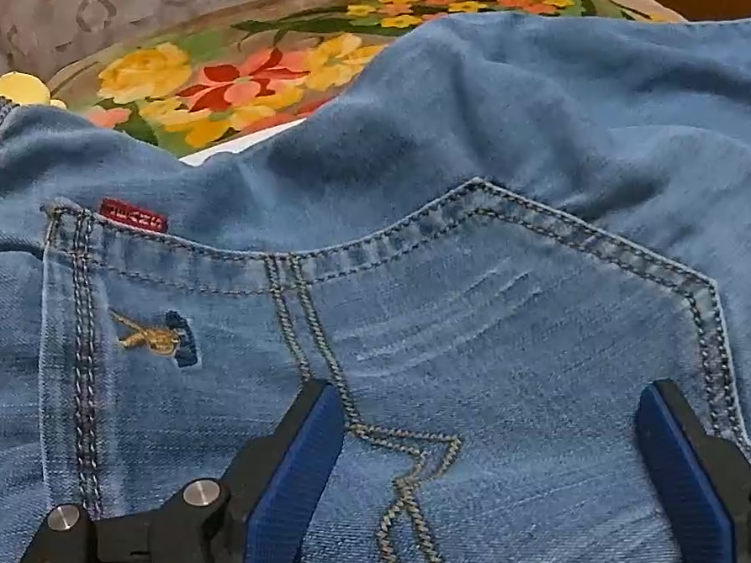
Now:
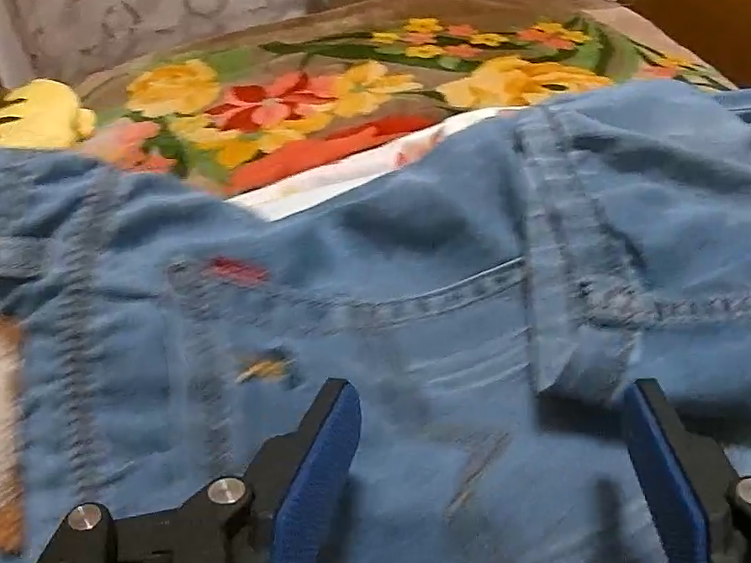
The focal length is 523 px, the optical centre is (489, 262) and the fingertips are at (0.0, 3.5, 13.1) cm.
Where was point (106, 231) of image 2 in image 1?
out of view
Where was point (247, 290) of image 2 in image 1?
[142, 240]
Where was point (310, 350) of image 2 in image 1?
[215, 316]
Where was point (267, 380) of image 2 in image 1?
[157, 351]
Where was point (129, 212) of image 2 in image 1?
[12, 149]
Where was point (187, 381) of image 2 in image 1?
[60, 350]
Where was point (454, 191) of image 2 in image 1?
[393, 107]
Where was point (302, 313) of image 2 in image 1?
[208, 269]
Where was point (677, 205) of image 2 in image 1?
[645, 130]
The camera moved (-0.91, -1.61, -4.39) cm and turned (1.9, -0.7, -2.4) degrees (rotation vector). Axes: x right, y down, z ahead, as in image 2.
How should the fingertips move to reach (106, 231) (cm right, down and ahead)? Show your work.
In image 1: out of view, so can't triangulate
Depth by eye ≈ 13.7 cm
Right of the camera ≈ -12.5 cm
Down from the camera ≈ -1.0 cm
From the fingertips = (right, down, depth) − fingertips = (-12.5, -1.0, 13.7) − (0.0, 3.5, 13.1) = (-12.5, -4.5, 0.6) cm
Between the fingers? no
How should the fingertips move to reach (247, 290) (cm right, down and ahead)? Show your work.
In image 1: (142, 240)
Lens distortion: too large to triangulate
Depth by eye ≈ 16.3 cm
Right of the camera ≈ -8.2 cm
Down from the camera ≈ 0.9 cm
From the fingertips = (right, down, depth) − fingertips = (-8.2, 0.9, 16.3) − (0.0, 3.5, 13.1) = (-8.2, -2.6, 3.2) cm
Between the fingers? no
